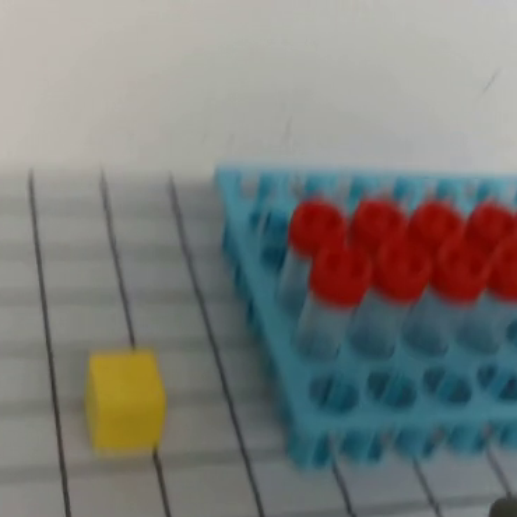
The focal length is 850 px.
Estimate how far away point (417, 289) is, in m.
0.427
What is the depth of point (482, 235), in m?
0.455
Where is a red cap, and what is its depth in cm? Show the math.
Position in the image: (317, 222)
Opposite edges: (290, 225), (343, 234)
Size in pixels = sqrt((343 - 290)^2 + (234 - 225)^2) = 54 px
Physical size: about 2.9 cm
Depth = focal length * physical size / size in pixels = 850 * 2.9 / 54 = 45.6 cm
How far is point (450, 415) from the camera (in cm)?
45.0
